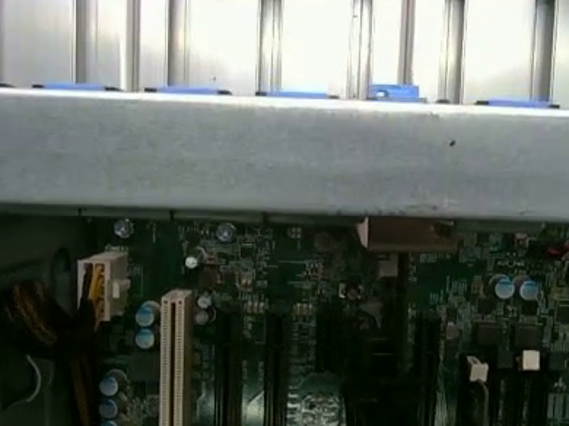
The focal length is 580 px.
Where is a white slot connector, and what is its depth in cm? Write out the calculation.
Pixel: (110, 266)
Endpoints: (103, 253), (103, 320)
Size in the image = 320 - 253 = 67 px
Actual size ~ 2.5 cm
Distance from the camera = focal length * actual size / size in the image = 580 * 2.5 / 67 = 21.6 cm
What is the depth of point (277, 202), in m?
0.084
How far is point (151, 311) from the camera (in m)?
0.230
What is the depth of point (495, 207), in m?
0.085
